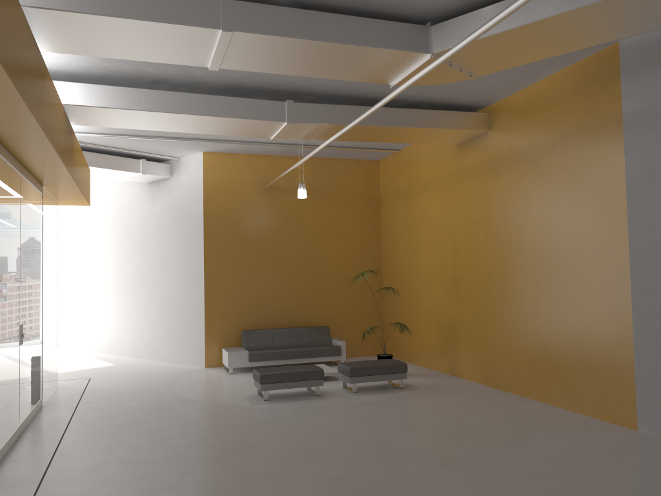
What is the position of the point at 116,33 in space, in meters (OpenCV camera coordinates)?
(-1.98, -1.98, 5.29)

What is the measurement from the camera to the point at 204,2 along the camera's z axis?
5210 mm

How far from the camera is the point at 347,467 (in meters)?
5.46

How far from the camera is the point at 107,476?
17.6 ft

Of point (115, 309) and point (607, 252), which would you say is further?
point (115, 309)

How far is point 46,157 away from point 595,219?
21.7 ft

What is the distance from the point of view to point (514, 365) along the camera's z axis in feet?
28.2

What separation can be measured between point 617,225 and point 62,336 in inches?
579

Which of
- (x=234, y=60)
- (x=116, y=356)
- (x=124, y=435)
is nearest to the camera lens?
(x=234, y=60)

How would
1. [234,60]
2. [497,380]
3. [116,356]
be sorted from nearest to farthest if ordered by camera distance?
1. [234,60]
2. [497,380]
3. [116,356]

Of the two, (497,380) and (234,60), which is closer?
(234,60)

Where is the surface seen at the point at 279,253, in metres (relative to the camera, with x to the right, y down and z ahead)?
(-1.11, 0.12, 12.43)

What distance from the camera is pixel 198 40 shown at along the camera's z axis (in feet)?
18.0

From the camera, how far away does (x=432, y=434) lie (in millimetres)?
6542

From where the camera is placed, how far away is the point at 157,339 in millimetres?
12984

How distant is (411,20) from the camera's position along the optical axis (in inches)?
237

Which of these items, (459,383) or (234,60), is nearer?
(234,60)

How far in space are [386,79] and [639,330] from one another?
4.07 meters

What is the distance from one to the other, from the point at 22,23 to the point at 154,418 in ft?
16.7

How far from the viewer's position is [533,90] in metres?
8.15

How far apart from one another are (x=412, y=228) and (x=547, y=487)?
23.9 feet

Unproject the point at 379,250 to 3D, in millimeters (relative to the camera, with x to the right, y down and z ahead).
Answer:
(1139, 67, 13201)

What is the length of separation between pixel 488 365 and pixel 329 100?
4898 millimetres
